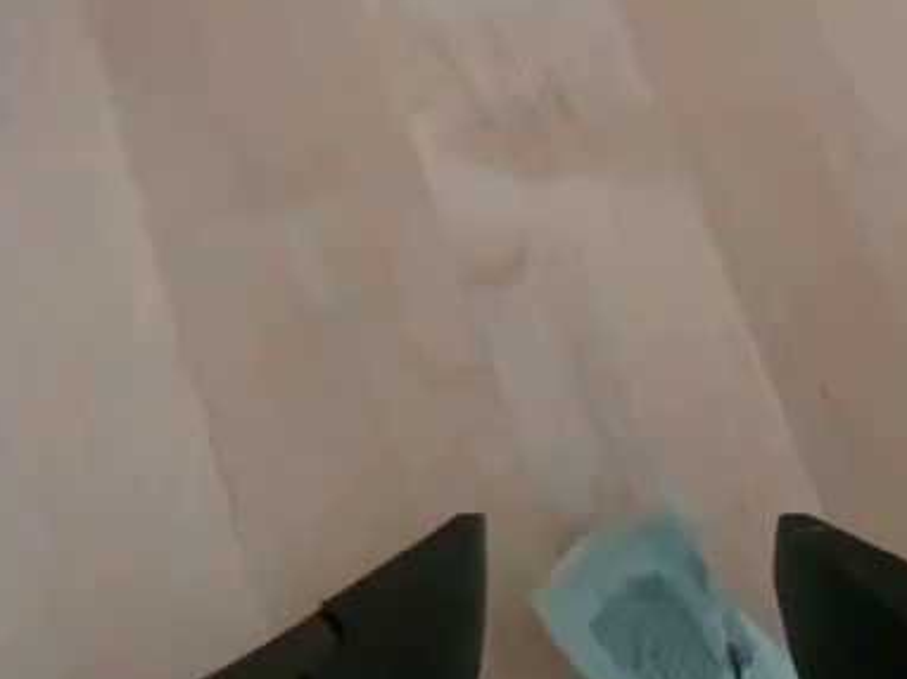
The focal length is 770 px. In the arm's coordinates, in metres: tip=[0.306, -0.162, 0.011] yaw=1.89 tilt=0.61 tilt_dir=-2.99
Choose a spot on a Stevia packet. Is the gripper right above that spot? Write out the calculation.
Stevia packet: at (675, 668)
Spot straight below the gripper: (603, 553)
Offset right in the image ≈ 0.012 m
Offset up in the image ≈ -0.019 m
Image right, in the arm's axes = (cos(yaw), sin(yaw)) = (cos(1.89), sin(1.89)) = (-0.314, 0.949)
Image up, in the arm's axes = (-sin(yaw), cos(yaw)) = (-0.949, -0.314)
Move = offset right · image right + offset up · image up = 0.012 · (-0.314, 0.949) + (-0.019) · (-0.949, -0.314) = (0.014, 0.017) m
New position = tip + move = (0.306, -0.162) + (0.014, 0.017) = (0.320, -0.145) m
Length of the move = √(0.014² + 0.017²) = 0.022 m
Lined up (within 0.02 m)? 0.022 ≥ 0.02, so no
